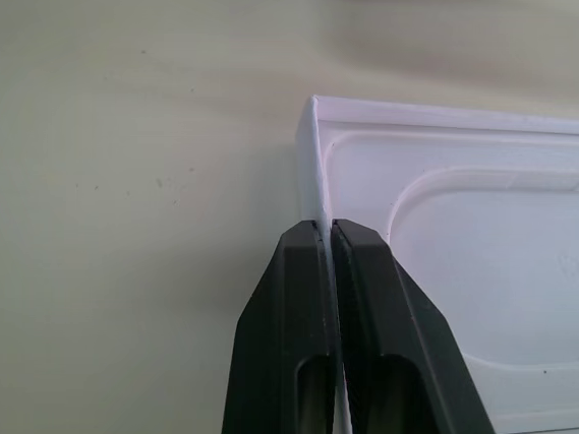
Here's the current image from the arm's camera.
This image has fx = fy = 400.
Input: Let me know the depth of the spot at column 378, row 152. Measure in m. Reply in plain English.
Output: From the lens, the spot at column 378, row 152 is about 0.111 metres away.
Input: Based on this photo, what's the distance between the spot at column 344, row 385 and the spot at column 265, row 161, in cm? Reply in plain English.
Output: A straight line from the spot at column 344, row 385 to the spot at column 265, row 161 would be 7.8 centimetres long.
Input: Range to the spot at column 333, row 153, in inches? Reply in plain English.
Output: The camera is separated from the spot at column 333, row 153 by 4.3 inches.
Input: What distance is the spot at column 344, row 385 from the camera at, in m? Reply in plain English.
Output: The camera sees the spot at column 344, row 385 at a depth of 0.070 metres.
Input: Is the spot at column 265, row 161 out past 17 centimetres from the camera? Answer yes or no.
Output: No.
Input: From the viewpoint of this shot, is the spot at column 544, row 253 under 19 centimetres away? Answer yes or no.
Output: Yes.
